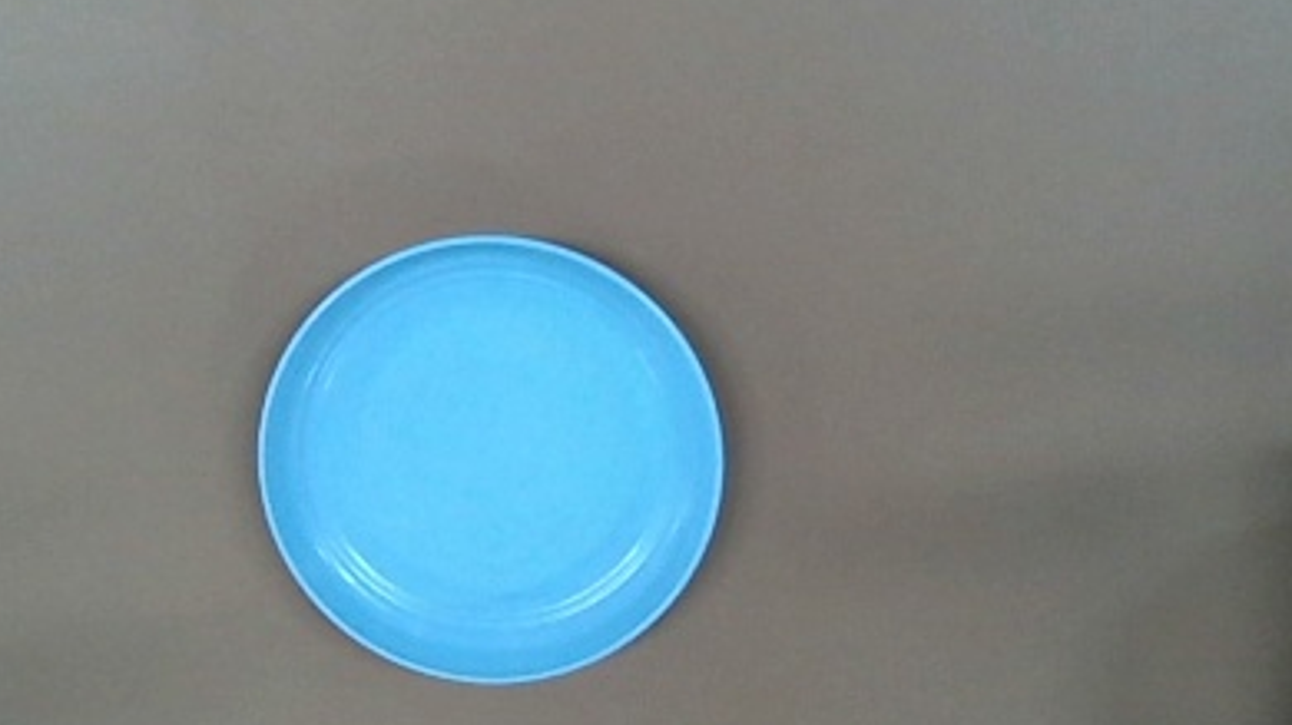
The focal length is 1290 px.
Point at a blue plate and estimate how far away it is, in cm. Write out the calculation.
Position in the image: (488, 435)
Edges: (260, 458), (720, 458)
Size in the image = 720 - 260 = 460 px
Real size: about 19.9 cm
Depth = focal length * real size / size in the image = 1290 * 19.9 / 460 = 55.8 cm
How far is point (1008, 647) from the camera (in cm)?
58.3
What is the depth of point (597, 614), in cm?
57.1
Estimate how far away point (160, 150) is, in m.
0.547
